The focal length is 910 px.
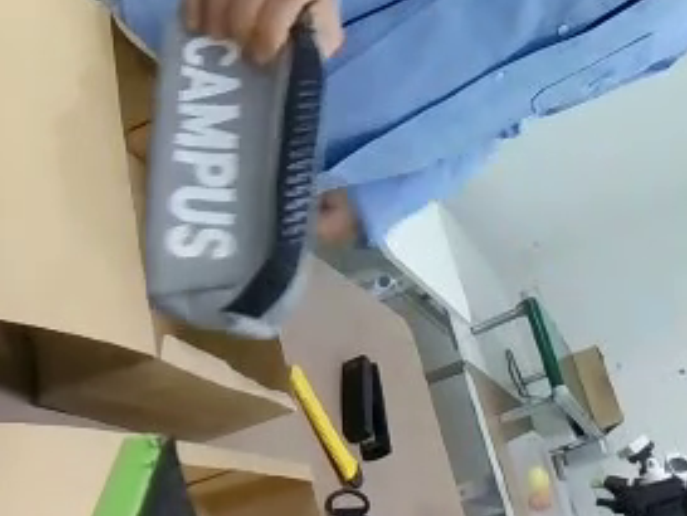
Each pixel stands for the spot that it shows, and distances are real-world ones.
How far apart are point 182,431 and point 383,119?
38.8 centimetres

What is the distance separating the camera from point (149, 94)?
24.84 inches

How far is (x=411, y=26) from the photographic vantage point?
2.628 ft

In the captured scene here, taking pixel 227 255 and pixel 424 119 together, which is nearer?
pixel 227 255

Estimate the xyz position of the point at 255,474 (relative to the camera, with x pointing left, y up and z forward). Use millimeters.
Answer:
(56, -134, 555)

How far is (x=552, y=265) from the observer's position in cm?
415.6

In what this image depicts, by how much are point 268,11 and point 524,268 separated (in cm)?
382.4

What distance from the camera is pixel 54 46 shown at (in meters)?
0.497

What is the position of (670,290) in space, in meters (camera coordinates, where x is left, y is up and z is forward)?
(-1.455, -0.159, 3.903)

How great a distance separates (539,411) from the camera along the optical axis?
7.900 feet

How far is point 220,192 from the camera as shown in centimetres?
49.9

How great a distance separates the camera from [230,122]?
19.94 inches

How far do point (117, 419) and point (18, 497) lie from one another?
19.9 centimetres

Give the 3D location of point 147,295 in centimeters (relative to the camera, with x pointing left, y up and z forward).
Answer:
(10.9, -2.2, 49.7)

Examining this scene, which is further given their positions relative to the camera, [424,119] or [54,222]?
[424,119]

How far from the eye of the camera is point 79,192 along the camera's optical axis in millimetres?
478

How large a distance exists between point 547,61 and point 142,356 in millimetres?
534

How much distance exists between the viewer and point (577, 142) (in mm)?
3767

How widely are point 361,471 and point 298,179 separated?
502 millimetres

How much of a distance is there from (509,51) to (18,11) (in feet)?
1.589
